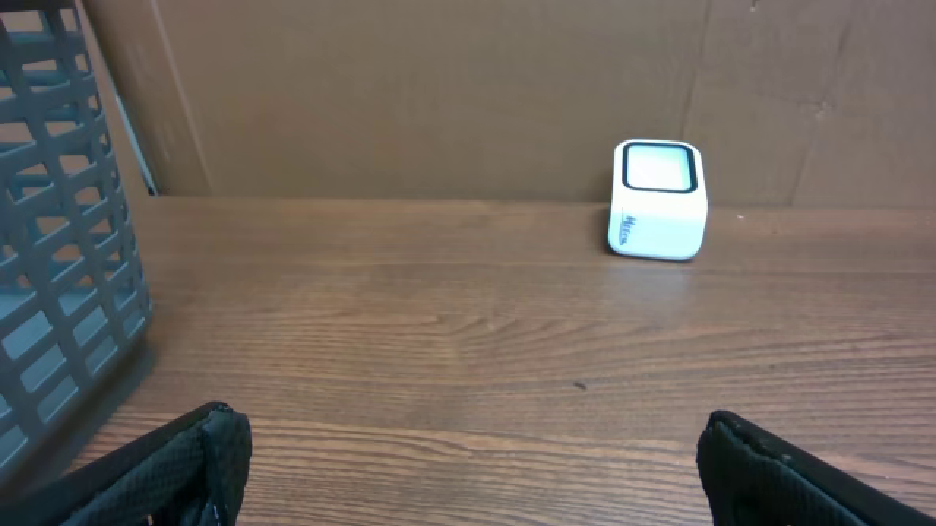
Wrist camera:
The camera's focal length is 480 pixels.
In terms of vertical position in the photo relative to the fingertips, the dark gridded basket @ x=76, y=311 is further up.
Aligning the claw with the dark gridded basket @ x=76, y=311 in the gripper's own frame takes 0.229 metres left and 0.073 metres down.
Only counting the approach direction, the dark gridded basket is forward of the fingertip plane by 0.162 metres.
